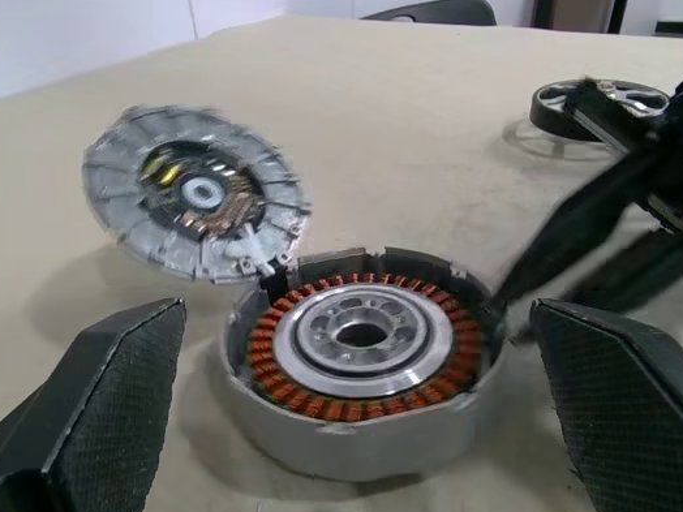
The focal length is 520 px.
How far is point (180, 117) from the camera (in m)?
0.19
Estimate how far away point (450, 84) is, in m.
0.45
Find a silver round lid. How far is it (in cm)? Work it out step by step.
Pixel: (190, 190)
Endpoints: (92, 146), (296, 243)
Apparent span = sqrt((296 - 92)^2 + (243 - 146)^2) = 226 px
Actual span ≈ 7.9 cm
Depth = focal length * actual span / apparent span = 520 * 7.9 / 226 = 18.2 cm
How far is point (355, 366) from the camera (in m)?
0.16
